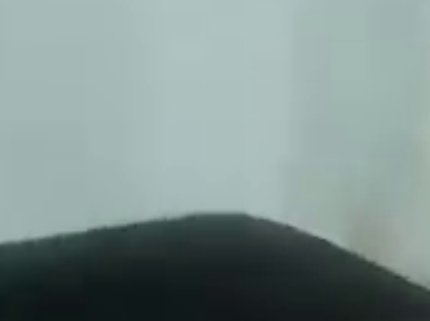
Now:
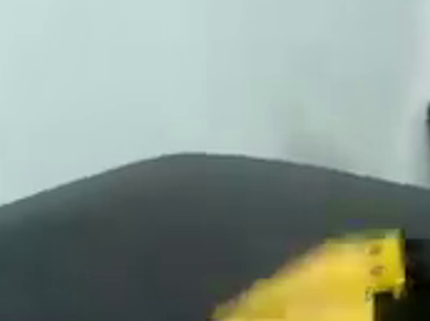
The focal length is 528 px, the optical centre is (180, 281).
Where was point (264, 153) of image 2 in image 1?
[321, 225]
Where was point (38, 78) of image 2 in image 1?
[106, 113]
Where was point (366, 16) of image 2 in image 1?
out of view
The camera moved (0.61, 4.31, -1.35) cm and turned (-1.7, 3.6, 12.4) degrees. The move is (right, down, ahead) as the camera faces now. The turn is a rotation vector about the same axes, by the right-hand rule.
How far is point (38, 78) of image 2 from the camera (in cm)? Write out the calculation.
Same point in image 1: (106, 113)
Lens distortion: too large to triangulate
Depth by eye ~ 41.2 cm
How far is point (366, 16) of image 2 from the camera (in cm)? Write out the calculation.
Same point in image 1: out of view, so can't triangulate
Depth by eye ~ 71.3 cm
